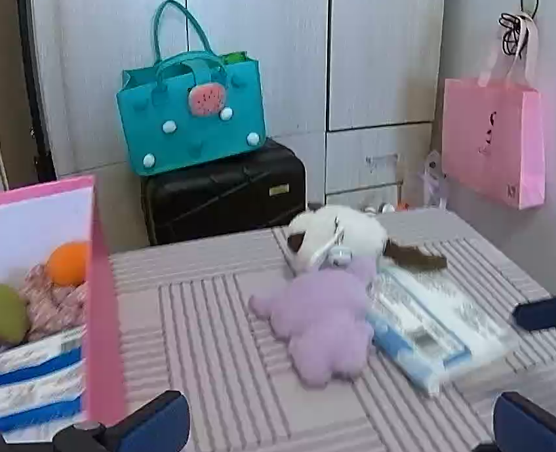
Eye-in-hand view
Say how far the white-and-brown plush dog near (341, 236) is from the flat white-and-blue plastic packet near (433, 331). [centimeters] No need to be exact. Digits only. 11
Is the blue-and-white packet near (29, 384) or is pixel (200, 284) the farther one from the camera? pixel (200, 284)
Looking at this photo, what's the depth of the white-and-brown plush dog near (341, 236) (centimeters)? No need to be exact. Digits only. 40
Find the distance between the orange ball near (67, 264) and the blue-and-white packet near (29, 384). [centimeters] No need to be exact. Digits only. 12
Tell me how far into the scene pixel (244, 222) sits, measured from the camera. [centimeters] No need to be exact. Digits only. 108
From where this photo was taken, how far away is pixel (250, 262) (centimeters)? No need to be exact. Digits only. 48
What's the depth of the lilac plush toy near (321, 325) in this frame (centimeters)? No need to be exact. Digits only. 35
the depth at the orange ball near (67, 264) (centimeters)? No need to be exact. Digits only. 40
